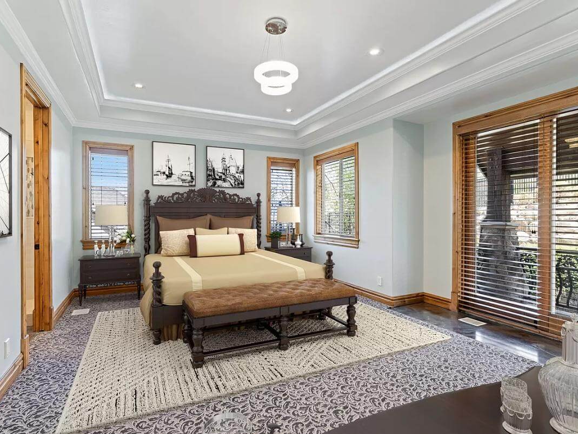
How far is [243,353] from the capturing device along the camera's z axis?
9.44 ft

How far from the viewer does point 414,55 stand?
134 inches

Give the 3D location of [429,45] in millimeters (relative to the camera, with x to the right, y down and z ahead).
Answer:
(1345, -1648, 3200)

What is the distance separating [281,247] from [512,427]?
486 centimetres

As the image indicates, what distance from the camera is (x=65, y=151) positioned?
13.8 ft

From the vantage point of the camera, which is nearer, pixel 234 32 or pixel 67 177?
pixel 234 32

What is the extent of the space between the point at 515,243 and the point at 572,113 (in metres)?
1.38

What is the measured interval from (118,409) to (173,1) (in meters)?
2.91

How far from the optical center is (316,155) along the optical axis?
615 centimetres

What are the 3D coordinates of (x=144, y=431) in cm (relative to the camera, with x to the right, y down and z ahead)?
(-83, 123, 185)

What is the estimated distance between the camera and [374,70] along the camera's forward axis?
12.2ft

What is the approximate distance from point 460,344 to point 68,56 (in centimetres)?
446

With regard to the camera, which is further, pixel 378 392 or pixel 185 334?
pixel 185 334

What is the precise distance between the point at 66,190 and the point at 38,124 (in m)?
1.26

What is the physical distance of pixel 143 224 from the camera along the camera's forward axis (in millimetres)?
5195

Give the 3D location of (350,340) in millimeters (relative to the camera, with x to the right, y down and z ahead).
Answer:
(590, 1191, 3183)

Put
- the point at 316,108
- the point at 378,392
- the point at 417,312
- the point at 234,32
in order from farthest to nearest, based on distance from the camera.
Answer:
the point at 316,108, the point at 417,312, the point at 234,32, the point at 378,392

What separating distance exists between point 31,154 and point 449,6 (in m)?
4.45

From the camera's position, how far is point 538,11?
2.45 m

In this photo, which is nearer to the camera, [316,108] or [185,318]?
[185,318]

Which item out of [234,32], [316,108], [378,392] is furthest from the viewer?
[316,108]

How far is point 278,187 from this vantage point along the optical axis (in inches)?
248

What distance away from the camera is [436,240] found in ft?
15.0
